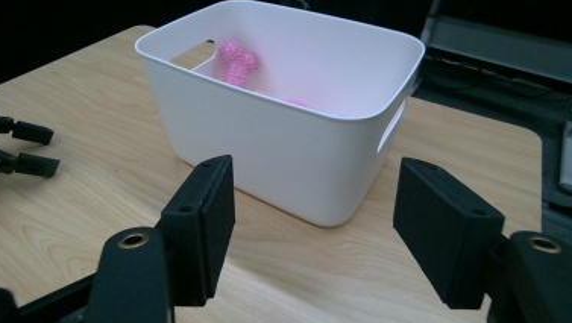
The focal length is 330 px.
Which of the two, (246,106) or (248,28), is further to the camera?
(248,28)

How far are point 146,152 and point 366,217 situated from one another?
290mm

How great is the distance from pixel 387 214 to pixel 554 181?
1320 mm

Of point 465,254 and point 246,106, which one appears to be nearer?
point 465,254

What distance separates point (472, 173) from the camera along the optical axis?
40.6cm

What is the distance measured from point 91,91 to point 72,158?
16.5 centimetres

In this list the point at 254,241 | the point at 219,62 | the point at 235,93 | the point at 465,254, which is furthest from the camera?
the point at 219,62

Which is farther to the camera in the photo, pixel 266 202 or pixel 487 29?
pixel 487 29

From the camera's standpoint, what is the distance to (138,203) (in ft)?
1.214

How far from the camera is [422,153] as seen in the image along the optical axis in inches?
17.01

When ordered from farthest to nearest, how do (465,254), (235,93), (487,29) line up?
1. (487,29)
2. (235,93)
3. (465,254)

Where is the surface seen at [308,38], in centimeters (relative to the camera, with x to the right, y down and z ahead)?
(2.8, -15.1, 41.0)

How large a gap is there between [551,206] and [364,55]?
1184 mm

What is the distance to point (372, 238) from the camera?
335mm

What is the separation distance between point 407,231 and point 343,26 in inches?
13.07

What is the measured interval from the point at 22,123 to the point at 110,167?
0.410ft

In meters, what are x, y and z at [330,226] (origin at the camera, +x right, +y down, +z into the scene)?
(0.046, 0.069, 0.346)

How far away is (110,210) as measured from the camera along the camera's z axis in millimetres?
363

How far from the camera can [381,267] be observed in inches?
12.24

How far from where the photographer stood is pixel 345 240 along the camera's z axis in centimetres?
33.4

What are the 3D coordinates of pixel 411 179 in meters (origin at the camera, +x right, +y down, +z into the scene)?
(0.036, 0.005, 0.094)

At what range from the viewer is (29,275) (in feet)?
1.004

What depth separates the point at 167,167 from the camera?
41.2 centimetres
